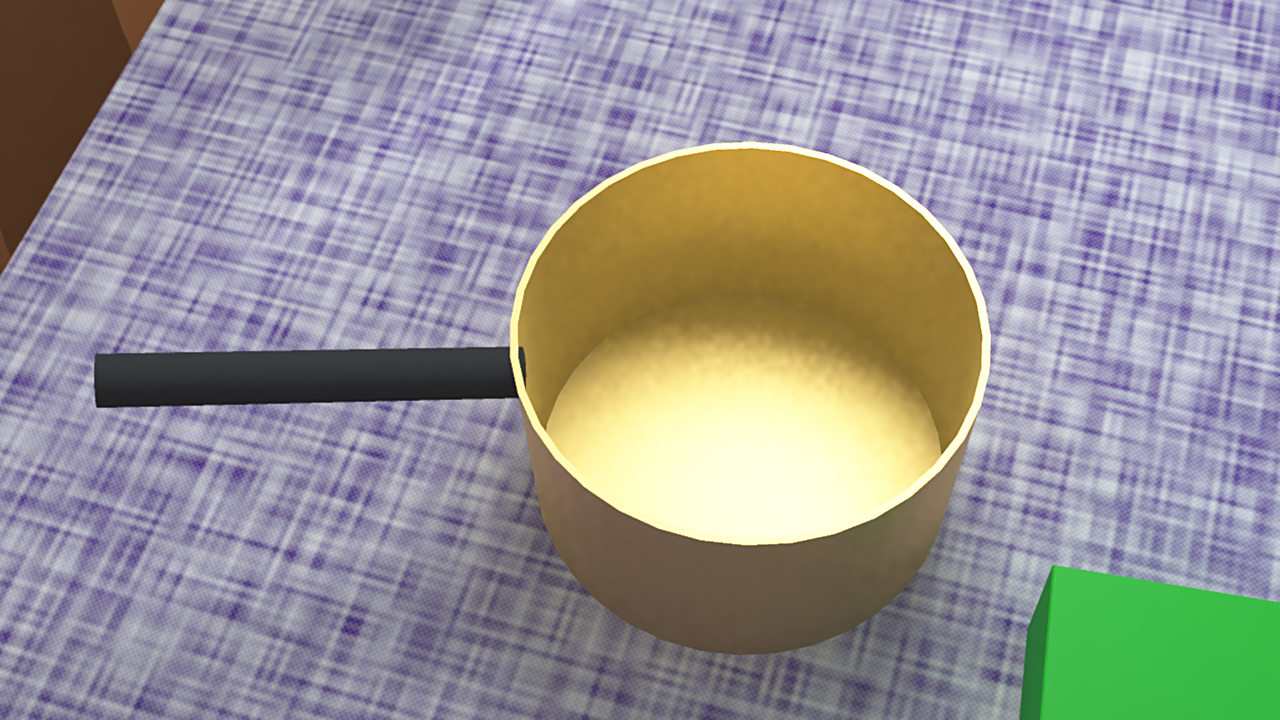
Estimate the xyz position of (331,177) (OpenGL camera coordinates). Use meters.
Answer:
(-0.162, 0.096, -0.948)

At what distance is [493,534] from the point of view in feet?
2.737

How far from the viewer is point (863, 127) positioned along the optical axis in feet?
3.147

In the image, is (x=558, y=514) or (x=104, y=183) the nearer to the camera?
(x=558, y=514)

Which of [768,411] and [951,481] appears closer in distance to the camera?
[951,481]

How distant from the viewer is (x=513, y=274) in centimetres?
91.2

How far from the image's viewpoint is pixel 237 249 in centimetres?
92.4

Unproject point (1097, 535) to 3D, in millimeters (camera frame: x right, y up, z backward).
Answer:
(210, -80, -828)

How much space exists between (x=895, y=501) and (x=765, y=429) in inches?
6.06

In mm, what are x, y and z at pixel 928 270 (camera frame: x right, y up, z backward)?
(128, 40, -804)

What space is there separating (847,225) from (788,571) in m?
0.184

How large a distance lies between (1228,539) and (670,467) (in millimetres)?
257

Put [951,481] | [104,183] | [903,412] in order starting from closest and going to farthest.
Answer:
[951,481] < [903,412] < [104,183]

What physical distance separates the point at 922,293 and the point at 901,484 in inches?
3.56

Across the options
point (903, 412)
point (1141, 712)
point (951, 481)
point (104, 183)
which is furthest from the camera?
point (104, 183)

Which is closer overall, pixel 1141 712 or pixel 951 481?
pixel 1141 712

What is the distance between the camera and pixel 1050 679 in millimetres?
721

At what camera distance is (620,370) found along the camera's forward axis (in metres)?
0.876

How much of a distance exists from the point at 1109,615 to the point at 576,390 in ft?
0.900

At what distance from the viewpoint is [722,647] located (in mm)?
795

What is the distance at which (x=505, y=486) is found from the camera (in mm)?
848

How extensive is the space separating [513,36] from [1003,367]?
0.329 m

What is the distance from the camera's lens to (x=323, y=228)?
3.052 ft
